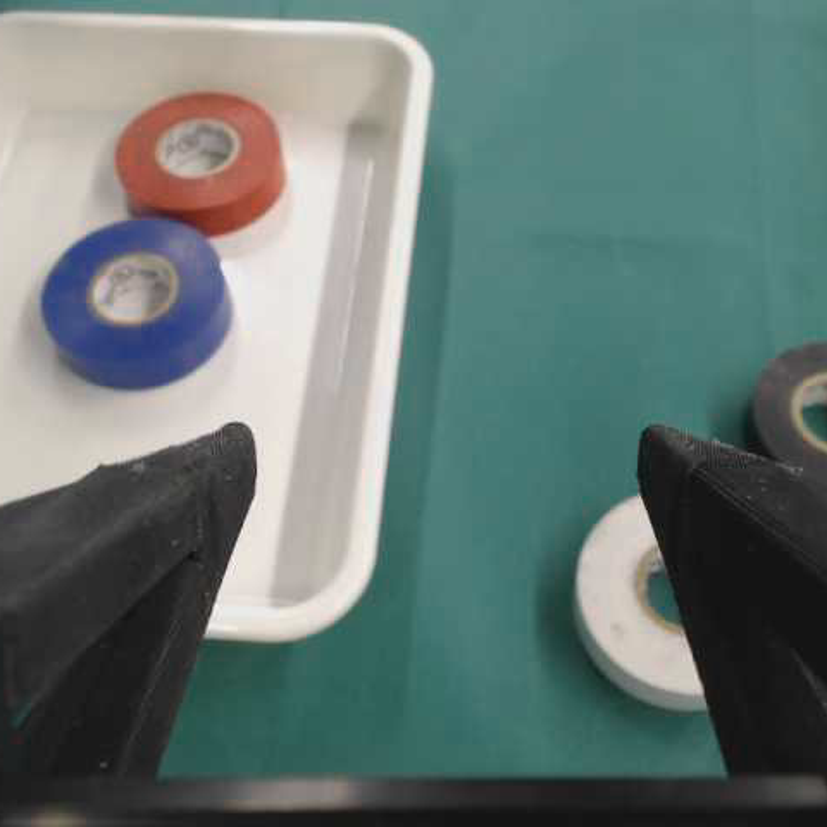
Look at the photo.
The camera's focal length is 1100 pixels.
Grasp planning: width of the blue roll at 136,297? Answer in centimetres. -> 7.3 centimeters
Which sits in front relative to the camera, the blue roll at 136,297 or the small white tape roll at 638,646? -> the small white tape roll
